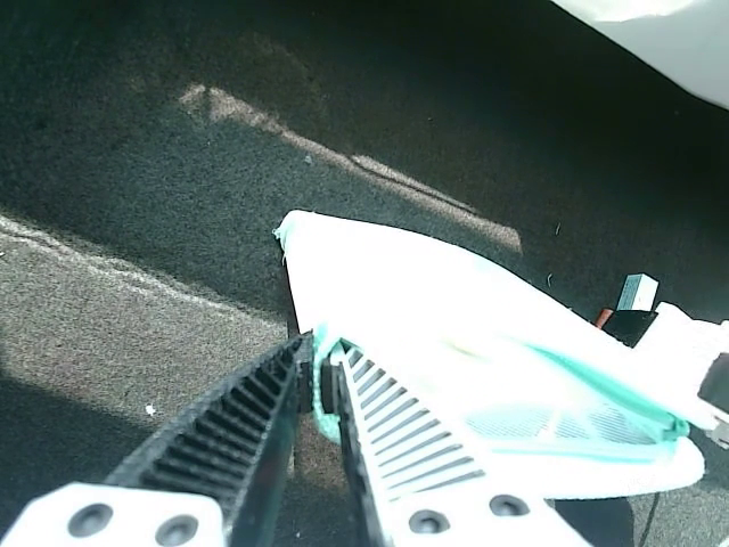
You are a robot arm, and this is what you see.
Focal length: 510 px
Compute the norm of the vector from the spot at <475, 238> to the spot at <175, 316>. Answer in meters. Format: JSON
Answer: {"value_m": 0.192}
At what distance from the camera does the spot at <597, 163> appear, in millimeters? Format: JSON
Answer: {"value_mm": 365}
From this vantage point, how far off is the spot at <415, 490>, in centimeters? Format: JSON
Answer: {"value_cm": 8.8}
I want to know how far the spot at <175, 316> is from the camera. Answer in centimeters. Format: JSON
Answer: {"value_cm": 29.2}
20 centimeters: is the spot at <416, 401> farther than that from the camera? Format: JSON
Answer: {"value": false}
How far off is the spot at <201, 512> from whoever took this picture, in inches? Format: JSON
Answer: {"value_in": 2.8}
